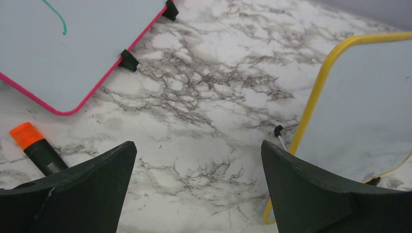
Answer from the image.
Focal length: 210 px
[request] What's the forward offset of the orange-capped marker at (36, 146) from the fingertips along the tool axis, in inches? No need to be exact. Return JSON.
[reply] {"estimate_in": 3}
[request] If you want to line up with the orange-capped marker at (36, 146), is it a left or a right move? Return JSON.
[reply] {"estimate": "left"}
